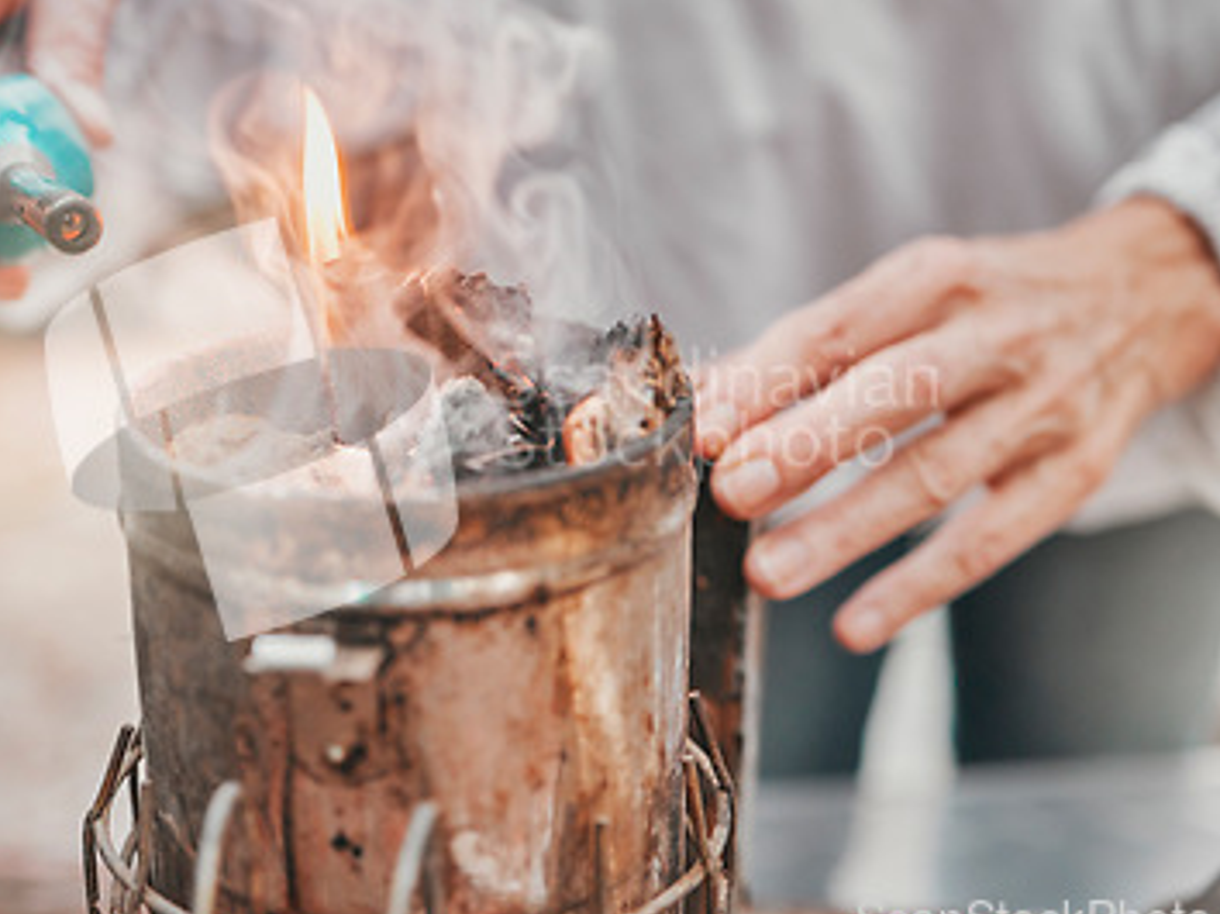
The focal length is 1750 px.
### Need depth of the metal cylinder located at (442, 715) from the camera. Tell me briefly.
About 29.3 cm.

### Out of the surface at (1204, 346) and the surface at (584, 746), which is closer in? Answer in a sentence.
The surface at (584, 746) is the nearer one.

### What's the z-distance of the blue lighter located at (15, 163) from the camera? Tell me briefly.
About 37.0 cm.

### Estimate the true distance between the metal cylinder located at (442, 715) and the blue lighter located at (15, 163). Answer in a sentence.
It comes to 15.6 cm.

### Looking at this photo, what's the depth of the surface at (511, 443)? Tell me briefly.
32.3 cm.

